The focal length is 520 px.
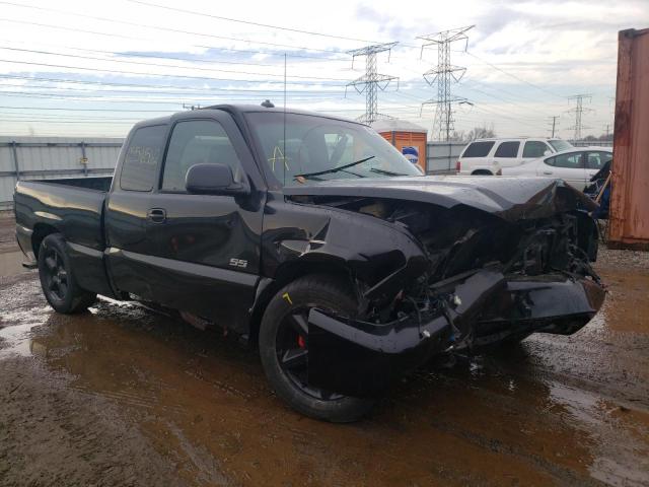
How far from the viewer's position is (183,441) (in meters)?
2.96

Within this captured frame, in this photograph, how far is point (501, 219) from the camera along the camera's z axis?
9.18 ft

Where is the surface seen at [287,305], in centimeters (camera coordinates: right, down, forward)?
(-22, 37, 310)

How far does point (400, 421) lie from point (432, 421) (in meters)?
0.20

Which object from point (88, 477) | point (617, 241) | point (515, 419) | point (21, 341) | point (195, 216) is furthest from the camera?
point (617, 241)

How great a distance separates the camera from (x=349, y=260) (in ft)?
9.03

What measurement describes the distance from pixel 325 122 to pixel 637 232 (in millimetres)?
5823

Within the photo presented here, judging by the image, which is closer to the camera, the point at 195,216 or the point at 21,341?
the point at 195,216

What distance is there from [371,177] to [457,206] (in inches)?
49.2

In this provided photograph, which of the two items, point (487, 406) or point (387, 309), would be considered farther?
point (487, 406)

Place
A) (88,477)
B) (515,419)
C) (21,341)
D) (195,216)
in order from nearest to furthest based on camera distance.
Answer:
(88,477), (515,419), (195,216), (21,341)

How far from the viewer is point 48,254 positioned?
5.61m

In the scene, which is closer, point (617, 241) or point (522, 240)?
point (522, 240)

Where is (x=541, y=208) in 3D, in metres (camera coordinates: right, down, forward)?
(1.28, -0.21, 3.07)

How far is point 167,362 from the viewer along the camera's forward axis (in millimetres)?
4141

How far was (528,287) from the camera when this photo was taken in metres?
3.15

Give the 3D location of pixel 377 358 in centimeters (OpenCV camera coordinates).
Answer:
(26, 57, 259)

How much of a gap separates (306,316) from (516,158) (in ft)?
46.6

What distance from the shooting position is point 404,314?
108 inches

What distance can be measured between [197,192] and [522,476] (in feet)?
8.26

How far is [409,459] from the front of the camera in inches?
108

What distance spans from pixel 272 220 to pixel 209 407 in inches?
50.1

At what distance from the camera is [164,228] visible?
13.1 feet
